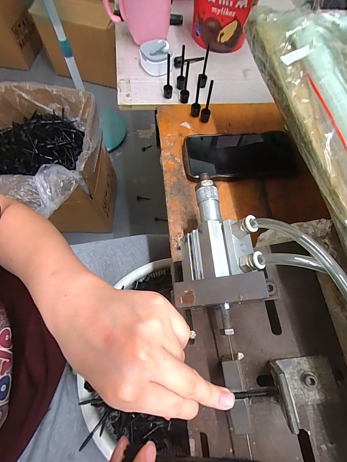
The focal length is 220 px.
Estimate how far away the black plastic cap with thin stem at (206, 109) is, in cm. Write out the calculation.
Edges: (211, 80), (204, 123)
Physical size ~ 6.6 cm
Apparent size = sqrt((211 - 204)**2 + (123 - 80)**2) = 44 px
Depth = focal length * physical size / apparent size = 220 * 6.6 / 44 = 33.0 cm
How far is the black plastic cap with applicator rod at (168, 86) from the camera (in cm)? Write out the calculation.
Edges: (168, 53), (168, 99)
Physical size ~ 7.4 cm
Apparent size = 99 - 53 = 46 px
Depth = focal length * physical size / apparent size = 220 * 7.4 / 46 = 35.4 cm
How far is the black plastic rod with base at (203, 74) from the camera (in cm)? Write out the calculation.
Edges: (207, 45), (204, 88)
Physical size ~ 7.1 cm
Apparent size = sqrt((207 - 204)**2 + (88 - 45)**2) = 43 px
Depth = focal length * physical size / apparent size = 220 * 7.1 / 43 = 36.3 cm
